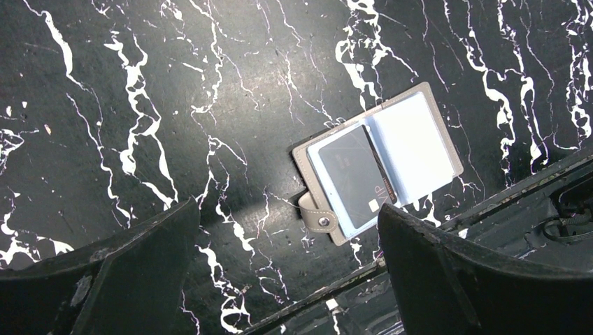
If someone slid the card holder at (319, 218) over to the black credit card, would it travel up or down in the frame?
(a) up (b) down
Answer: (a)
Which way — left or right — should the gripper slide to line up with the black credit card?
(a) right (b) left
Answer: (a)
Would moving right or moving left take the gripper away from the card holder at (319, 218)?
(a) left (b) right
Answer: (a)
